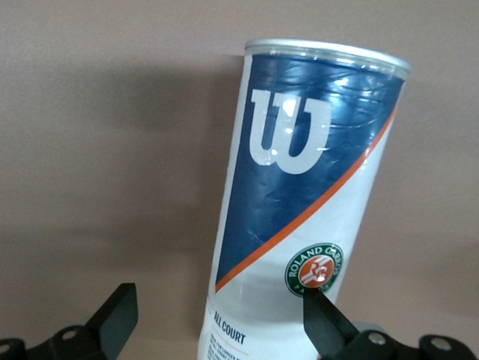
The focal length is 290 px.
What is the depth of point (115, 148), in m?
0.18
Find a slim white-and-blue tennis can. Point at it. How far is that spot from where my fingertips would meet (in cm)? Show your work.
Where the fingertips would meet: at (222, 286), depth: about 16.4 cm
Slim white-and-blue tennis can: at (307, 202), depth: about 12.1 cm
Ahead = object depth - fingertip depth = 12.1 - 16.4 = -4.3 cm
Right of the fingertips: about 3.9 cm
Down from the fingertips: about -5.1 cm
Distance = sqrt(ahead^2 + right^2 + down^2) = sqrt((-4.3)^2 + 3.9^2 + (-5.1)^2) = 7.7 cm
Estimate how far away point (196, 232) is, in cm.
20.0
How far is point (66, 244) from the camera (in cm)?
20.4
